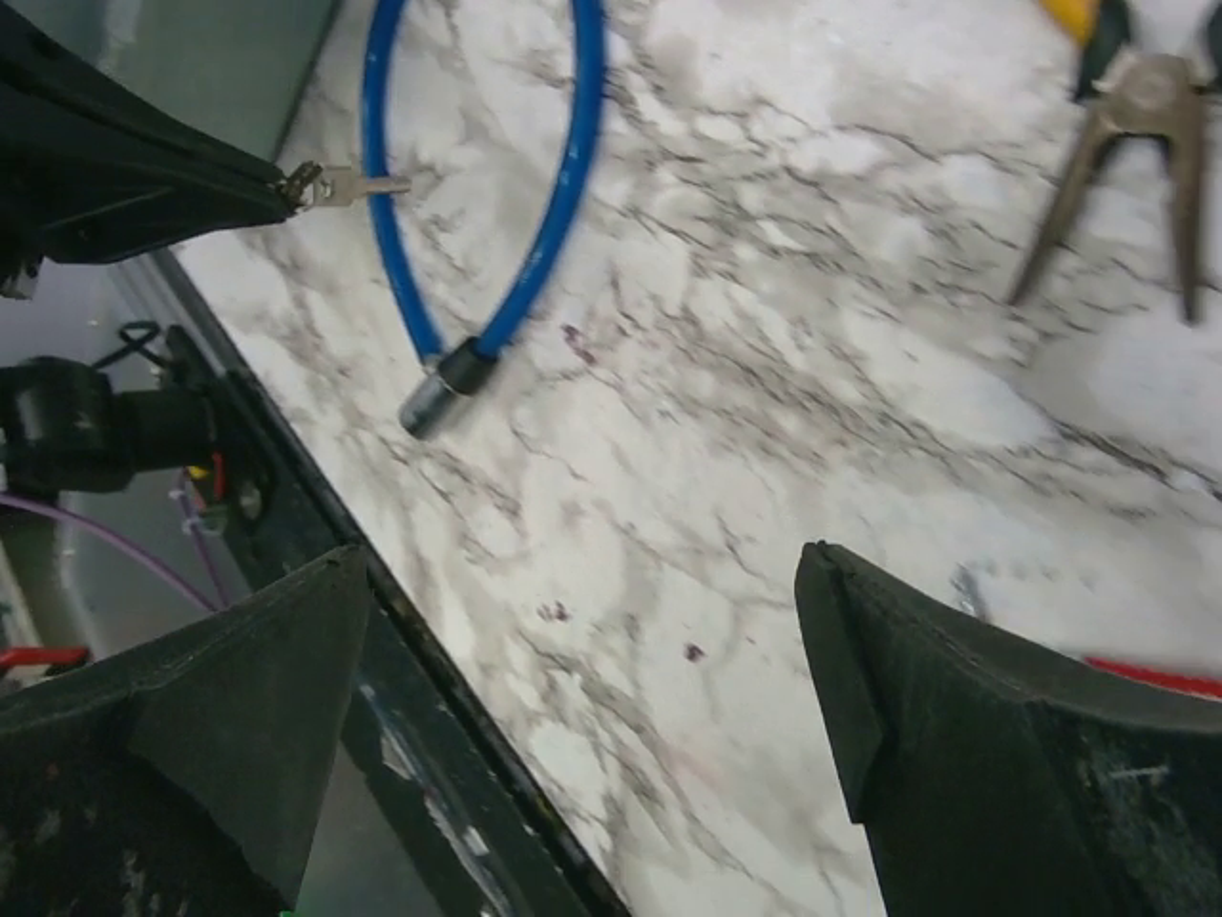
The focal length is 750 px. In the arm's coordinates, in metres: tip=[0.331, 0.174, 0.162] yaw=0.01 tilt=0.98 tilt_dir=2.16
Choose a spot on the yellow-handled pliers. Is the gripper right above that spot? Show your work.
Yellow-handled pliers: at (1138, 94)
Spot straight below the gripper: (869, 481)
Gap right in the image ≈ 0.076 m
Gap up in the image ≈ 0.107 m
Image right, in the arm's axes = (cos(yaw), sin(yaw)) = (cos(0.01), sin(0.01)) = (1.000, 0.010)
Image up, in the arm's axes = (-sin(yaw), cos(yaw)) = (-0.010, 1.000)
Move = gap right × image right + gap up × image up = 0.076 × (1.000, 0.010) + 0.107 × (-0.010, 1.000) = (0.075, 0.108) m
Target = tip + move = (0.331, 0.174) + (0.075, 0.108) = (0.406, 0.282) m
Length of the move = √(0.075² + 0.108²) = 0.131 m
Lined up (within 0.02 m)? 0.131 ≥ 0.02, so no
